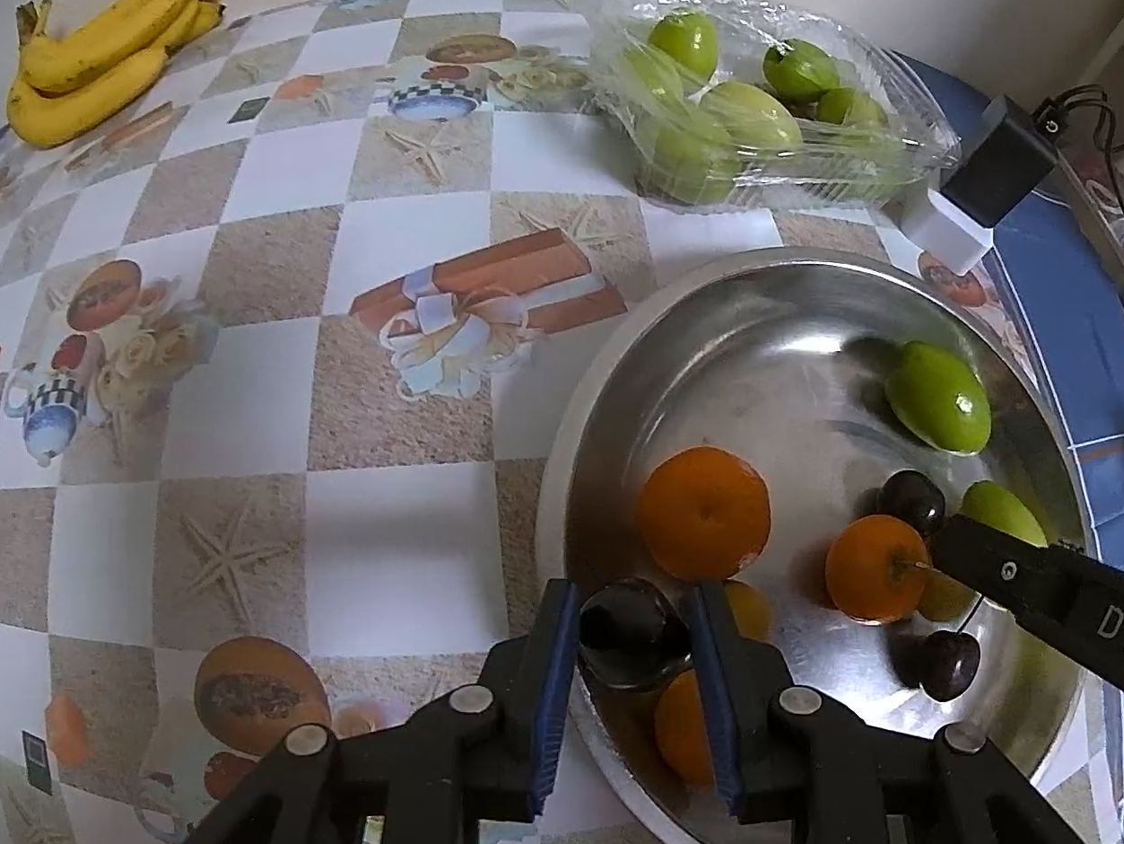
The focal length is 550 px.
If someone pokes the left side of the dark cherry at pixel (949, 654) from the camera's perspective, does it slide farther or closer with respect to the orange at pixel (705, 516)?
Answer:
Farther
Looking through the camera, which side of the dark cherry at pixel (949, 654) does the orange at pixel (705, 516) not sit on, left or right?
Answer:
Right
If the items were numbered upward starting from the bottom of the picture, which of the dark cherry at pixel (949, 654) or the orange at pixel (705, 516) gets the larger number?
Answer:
The orange
